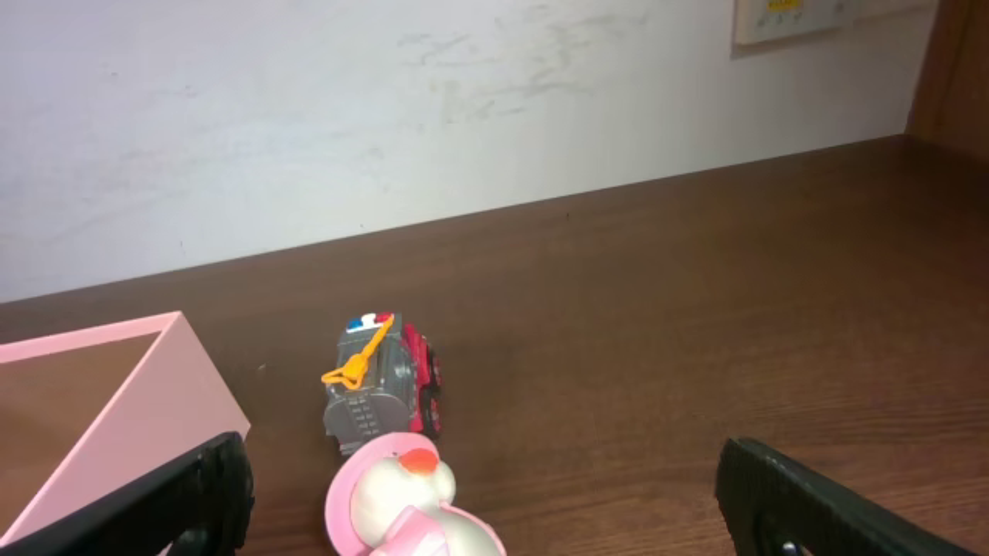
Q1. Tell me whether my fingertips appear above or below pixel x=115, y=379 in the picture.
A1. In the picture, the fingertips are below pixel x=115, y=379.

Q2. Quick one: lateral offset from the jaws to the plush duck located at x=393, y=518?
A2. Probably 4.6 centimeters to the left.

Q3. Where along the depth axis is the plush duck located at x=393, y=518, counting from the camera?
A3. It's roughly 23.2 centimeters from the lens.

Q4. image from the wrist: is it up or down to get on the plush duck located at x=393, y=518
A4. Down.

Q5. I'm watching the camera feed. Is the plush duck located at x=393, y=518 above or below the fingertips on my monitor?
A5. The plush duck located at x=393, y=518 appears below the fingertips in the picture.

